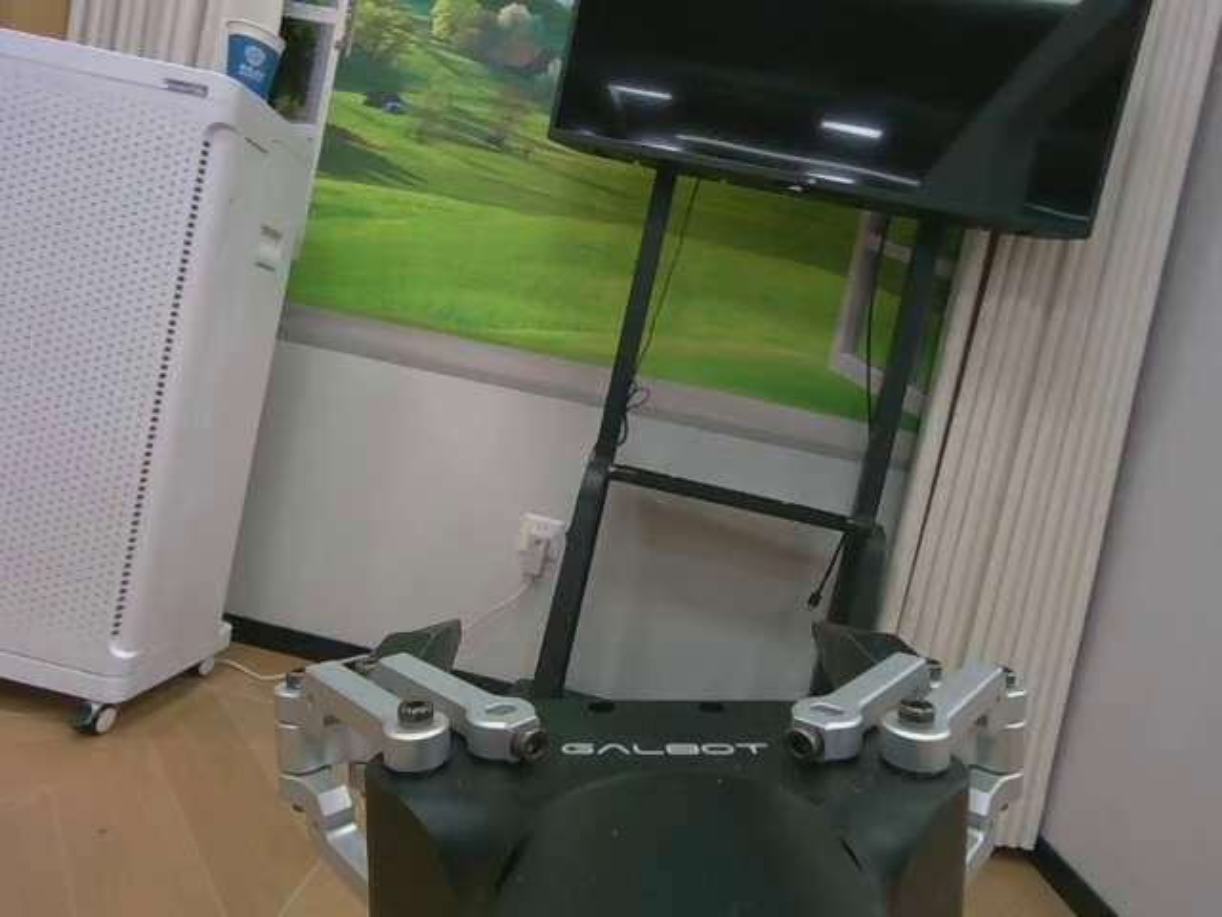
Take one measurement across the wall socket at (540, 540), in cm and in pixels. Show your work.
Physical size ≈ 12.2 cm
Edge pixels: (532, 575), (545, 519)
Size in the image = √((545 − 532)² + (575 − 519)²) = 57 px
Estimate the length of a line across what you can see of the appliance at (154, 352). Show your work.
Physical size ≈ 99.8 cm
Edge pixels: (154, 62), (154, 684)
Size in the image = 684 − 62 = 622 px
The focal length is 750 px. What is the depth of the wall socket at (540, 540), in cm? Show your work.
Distance from the camera = focal length × physical size / size in the image = 750 × 12.2 / 57 = 160.5 cm
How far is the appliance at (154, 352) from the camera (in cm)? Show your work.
Distance from the camera = focal length × physical size / size in the image = 750 × 99.8 / 622 = 120.3 cm
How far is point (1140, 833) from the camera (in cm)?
122.8
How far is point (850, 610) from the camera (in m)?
1.325
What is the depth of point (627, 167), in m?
1.564
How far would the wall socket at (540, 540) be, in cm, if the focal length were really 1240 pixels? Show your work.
Distance from the camera = focal length × physical size / size in the image = 1240 × 12.2 / 57 = 265.4 cm
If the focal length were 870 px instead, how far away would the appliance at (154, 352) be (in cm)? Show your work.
Distance from the camera = focal length × physical size / size in the image = 870 × 99.8 / 622 = 139.6 cm
